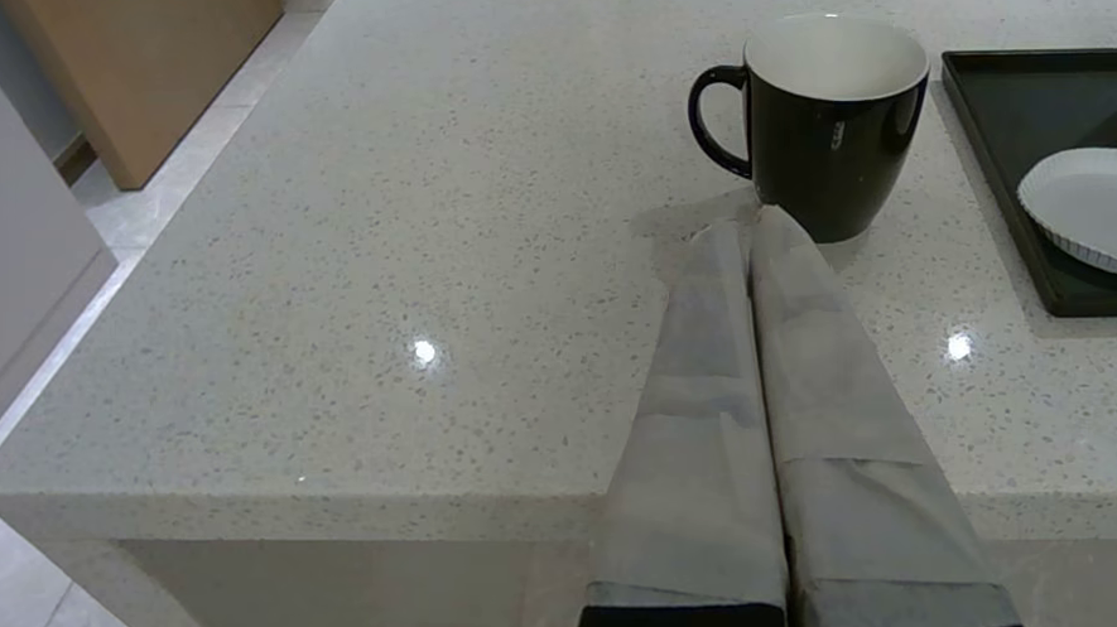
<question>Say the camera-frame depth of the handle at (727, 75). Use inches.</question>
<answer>16.7 inches.</answer>
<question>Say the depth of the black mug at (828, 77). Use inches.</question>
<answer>17.8 inches.</answer>
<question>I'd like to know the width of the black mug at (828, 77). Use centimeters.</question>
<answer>Roughly 9.8 centimeters.</answer>
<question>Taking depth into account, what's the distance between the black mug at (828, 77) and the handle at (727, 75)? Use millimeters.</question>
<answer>They're about 63 millimeters apart.</answer>
